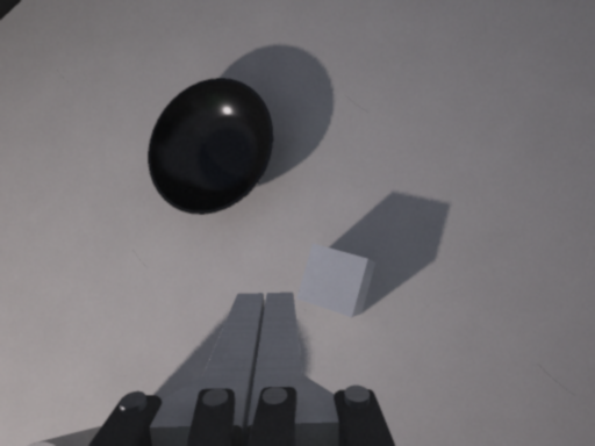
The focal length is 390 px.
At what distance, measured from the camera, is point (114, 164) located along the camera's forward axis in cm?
39.7

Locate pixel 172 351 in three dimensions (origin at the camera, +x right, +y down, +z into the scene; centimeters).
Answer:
(-10.9, 11.2, 34.2)

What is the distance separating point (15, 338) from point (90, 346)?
0.097m

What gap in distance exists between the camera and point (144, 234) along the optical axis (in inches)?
14.64

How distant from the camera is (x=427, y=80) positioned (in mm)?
310

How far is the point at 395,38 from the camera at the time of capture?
0.324m

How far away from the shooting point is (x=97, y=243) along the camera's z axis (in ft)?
1.273

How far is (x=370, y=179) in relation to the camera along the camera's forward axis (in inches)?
12.27

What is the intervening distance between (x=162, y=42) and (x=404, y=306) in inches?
13.72

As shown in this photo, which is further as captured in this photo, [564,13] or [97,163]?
[97,163]

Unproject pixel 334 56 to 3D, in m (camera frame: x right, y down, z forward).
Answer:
(0.032, -0.144, 0.339)

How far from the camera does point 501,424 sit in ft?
0.845

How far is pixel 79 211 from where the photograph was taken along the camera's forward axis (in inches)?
15.82

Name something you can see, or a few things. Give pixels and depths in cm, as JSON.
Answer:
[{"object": "bowl", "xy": [210, 146], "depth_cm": 35.9}]

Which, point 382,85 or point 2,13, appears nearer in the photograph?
point 382,85

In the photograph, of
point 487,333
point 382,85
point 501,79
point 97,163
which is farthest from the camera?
point 97,163

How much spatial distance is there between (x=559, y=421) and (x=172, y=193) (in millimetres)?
325

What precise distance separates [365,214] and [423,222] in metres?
0.044
